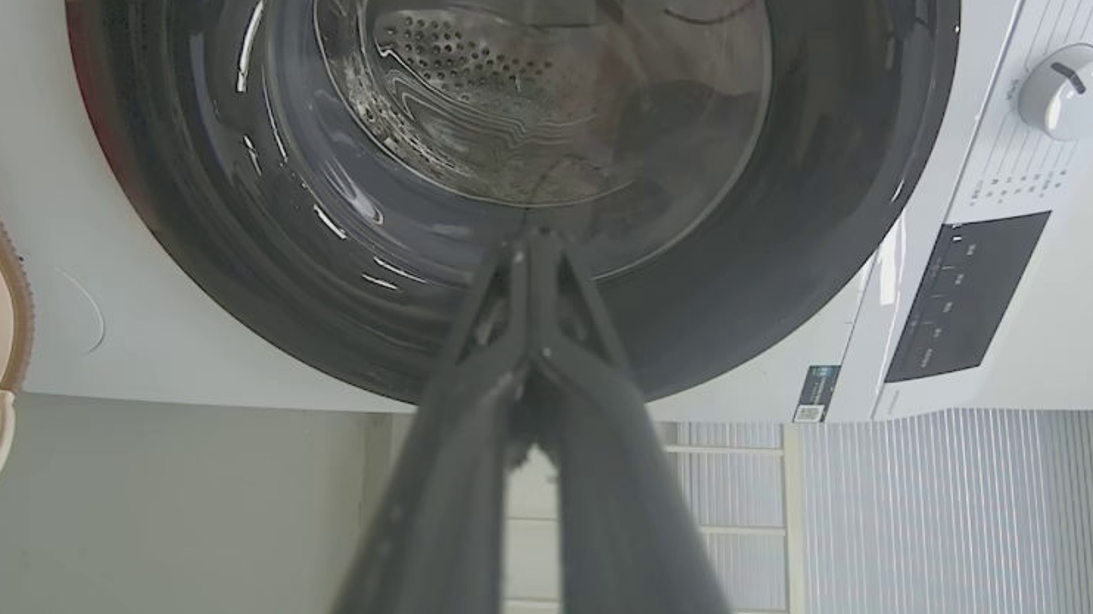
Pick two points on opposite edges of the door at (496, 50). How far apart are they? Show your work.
Real size ~ 49.2 cm
Endpoints: (72, 50), (955, 50)
Size in pixels = 955 - 72 = 883 px
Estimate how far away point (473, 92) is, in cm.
51.8
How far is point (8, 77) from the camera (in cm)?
46.0
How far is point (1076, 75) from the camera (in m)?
0.43
